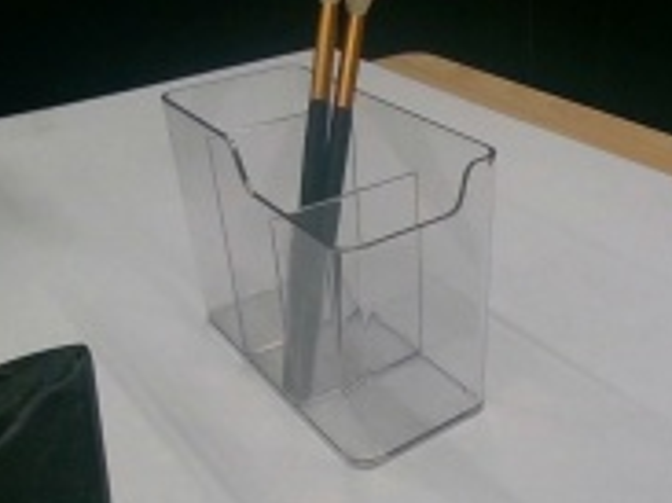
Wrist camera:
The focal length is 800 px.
Between the holder located at [347, 266] and the spot at pixel [23, 97], the one that comes first in depth is the holder located at [347, 266].
Between the spot at pixel [34, 291] and the spot at pixel [446, 328], the one that comes first in depth is the spot at pixel [446, 328].
Between the spot at pixel [42, 438] and the spot at pixel [358, 214], the one that comes first in depth is the spot at pixel [42, 438].
Between the spot at pixel [361, 137] and the spot at pixel [49, 442], the one that comes first in depth is the spot at pixel [49, 442].
A straight line from the holder located at [347, 266] to the spot at pixel [361, 137] would be 9.2 cm long.
Going straight from the spot at pixel [49, 442] to the spot at pixel [23, 97] covers 98.5 cm.
